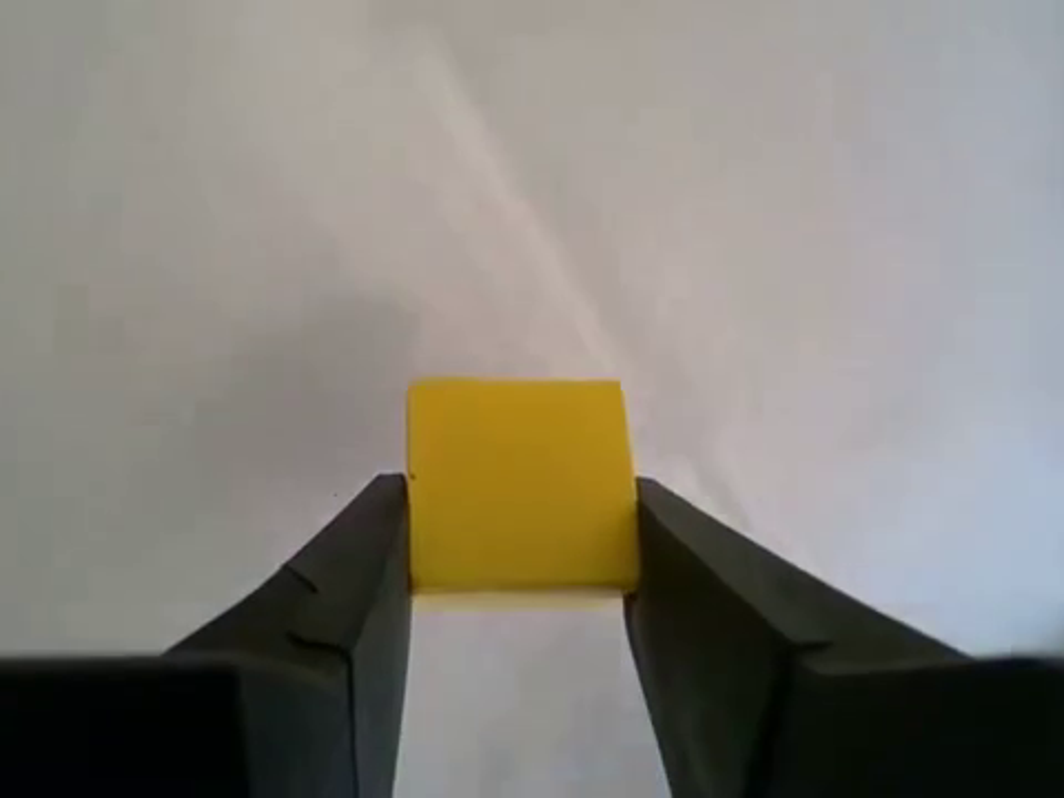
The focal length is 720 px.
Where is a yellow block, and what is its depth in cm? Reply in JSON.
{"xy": [519, 444], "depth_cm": 9.7}
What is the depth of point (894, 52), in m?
0.21
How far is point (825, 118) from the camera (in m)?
0.21
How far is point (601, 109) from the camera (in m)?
0.20
